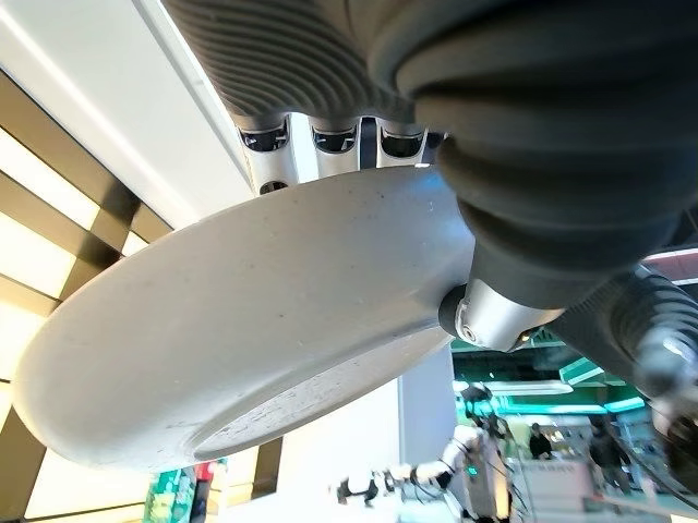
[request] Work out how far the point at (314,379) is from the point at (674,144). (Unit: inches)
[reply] Estimated: 7.6 in.
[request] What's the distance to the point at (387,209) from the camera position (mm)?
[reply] About 96 mm.
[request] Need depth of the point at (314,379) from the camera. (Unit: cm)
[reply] It's 20.8 cm away.
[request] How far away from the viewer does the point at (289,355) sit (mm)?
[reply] Depth: 91 mm.
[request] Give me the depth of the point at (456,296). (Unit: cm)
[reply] Depth: 11.1 cm.
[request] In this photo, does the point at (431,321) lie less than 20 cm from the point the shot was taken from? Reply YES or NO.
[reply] YES
